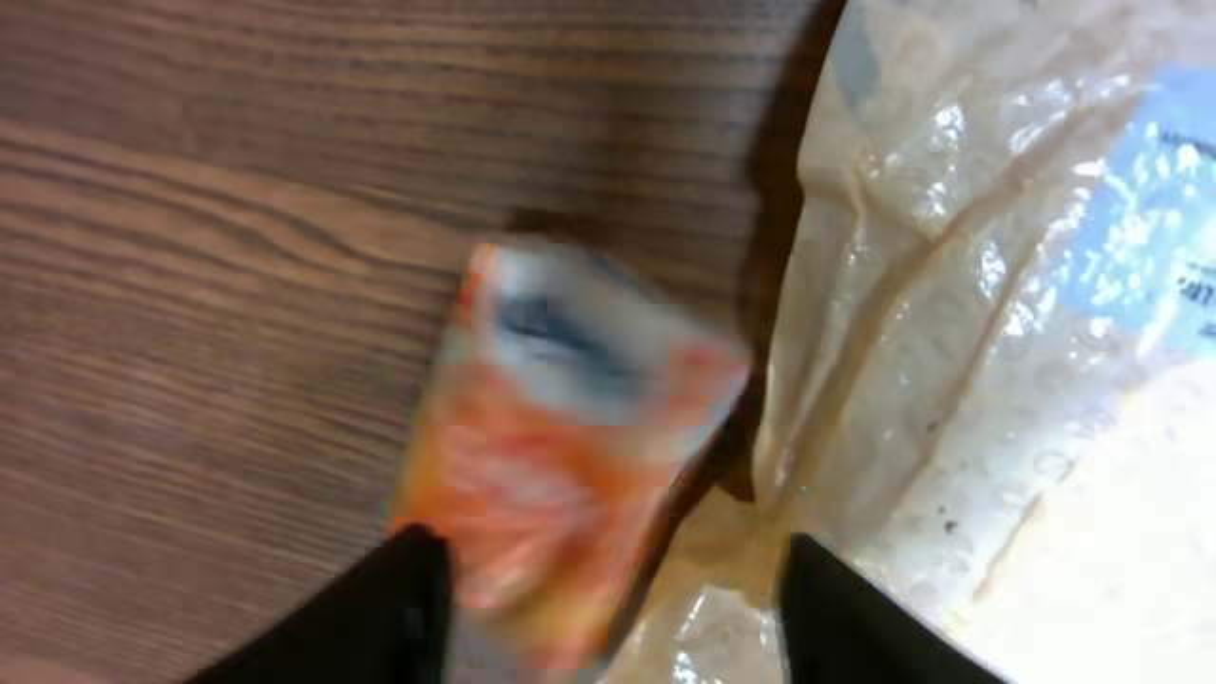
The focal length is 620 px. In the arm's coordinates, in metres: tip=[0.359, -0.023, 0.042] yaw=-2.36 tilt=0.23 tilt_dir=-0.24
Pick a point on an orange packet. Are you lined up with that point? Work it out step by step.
Orange packet: at (584, 388)
Spot straight below the gripper: (618, 500)
Gap right in the picture ≈ -0.006 m
Gap up in the picture ≈ 0.022 m
Picture right, in the arm's axes = (cos(yaw), sin(yaw)) = (cos(-2.36), sin(-2.36)) = (-0.710, -0.704)
Picture up, in the arm's axes = (-sin(yaw), cos(yaw)) = (0.704, -0.710)
Move = gap right × picture right + gap up × picture up = -0.006 × (-0.710, -0.704) + 0.022 × (0.704, -0.710) = (0.020, -0.011) m
Target = tip + move = (0.359, -0.023) + (0.020, -0.011) = (0.379, -0.034) m
Length of the move = √(0.020² + (-0.011)²) = 0.023 m
Lined up (within 0.02 m)? 0.023 ≥ 0.02, so no
